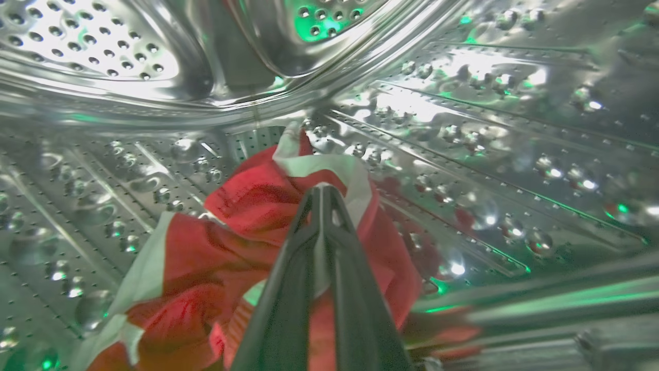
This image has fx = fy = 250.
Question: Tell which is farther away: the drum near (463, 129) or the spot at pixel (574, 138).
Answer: The drum near (463, 129).

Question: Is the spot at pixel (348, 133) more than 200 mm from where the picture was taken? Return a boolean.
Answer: True

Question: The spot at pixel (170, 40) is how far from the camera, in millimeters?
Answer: 236 mm.

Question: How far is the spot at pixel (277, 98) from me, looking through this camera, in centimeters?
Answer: 29.7 cm.

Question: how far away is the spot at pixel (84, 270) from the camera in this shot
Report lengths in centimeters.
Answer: 19.5 cm.

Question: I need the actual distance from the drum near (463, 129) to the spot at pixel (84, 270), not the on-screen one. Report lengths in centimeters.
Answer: 32.6 cm.

